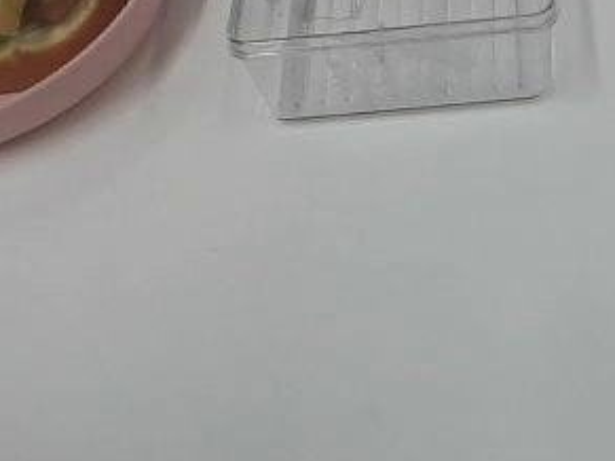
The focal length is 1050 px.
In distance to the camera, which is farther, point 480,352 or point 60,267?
point 60,267

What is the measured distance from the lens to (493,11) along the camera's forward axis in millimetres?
479

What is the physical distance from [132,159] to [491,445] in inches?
8.16

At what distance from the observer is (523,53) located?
16.47 inches

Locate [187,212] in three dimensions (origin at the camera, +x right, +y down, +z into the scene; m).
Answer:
(-0.049, -0.007, 0.442)

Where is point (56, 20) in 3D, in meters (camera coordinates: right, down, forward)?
(-0.109, -0.092, 0.489)

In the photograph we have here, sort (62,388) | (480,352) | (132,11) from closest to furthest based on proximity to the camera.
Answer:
1. (480,352)
2. (62,388)
3. (132,11)

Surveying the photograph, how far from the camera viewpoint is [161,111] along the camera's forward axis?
481 millimetres

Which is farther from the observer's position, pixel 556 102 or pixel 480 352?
pixel 556 102

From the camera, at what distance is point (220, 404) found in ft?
1.254

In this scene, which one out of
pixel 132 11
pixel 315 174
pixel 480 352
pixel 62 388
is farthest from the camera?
pixel 132 11

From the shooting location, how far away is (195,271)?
422 mm

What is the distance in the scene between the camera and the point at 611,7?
45.9cm

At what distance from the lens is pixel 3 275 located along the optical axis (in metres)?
0.443

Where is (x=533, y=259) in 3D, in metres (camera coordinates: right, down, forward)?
(0.084, 0.011, 0.389)

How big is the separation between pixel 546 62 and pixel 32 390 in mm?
235

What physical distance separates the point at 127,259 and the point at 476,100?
15.6 centimetres

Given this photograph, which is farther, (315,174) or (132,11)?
(132,11)

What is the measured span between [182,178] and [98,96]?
0.230ft

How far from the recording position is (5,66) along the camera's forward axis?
48.9 cm

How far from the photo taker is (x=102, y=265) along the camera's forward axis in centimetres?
43.5

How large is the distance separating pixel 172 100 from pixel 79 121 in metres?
0.042

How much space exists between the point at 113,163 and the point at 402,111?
126 mm
